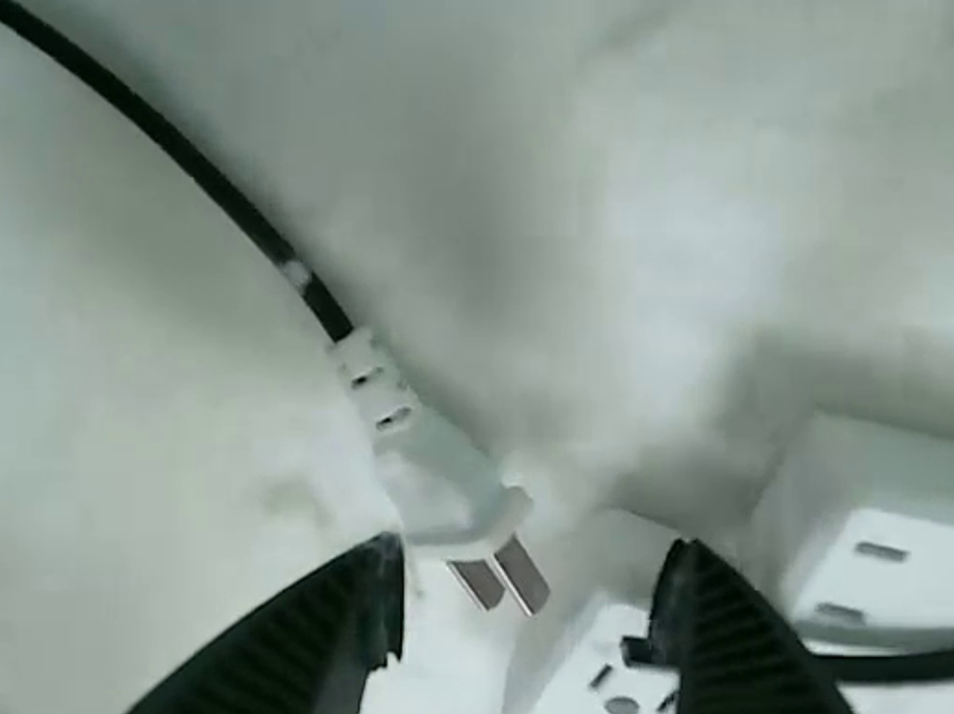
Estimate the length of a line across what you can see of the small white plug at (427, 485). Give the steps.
Actual size ≈ 1.7 cm
Edges: (398, 514), (471, 443)
Size in pixels = √((471 - 398)² + (514 - 443)²) = 102 px
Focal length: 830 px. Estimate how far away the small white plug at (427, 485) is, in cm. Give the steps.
Depth = focal length · actual size / size in pixels = 830 · 1.7 / 102 = 13.8 cm
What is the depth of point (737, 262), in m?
0.12
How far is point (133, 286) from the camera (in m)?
0.13
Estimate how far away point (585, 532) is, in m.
0.14
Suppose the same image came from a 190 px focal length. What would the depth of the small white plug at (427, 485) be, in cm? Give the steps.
Depth = focal length · actual size / size in pixels = 190 · 1.7 / 102 = 3.2 cm
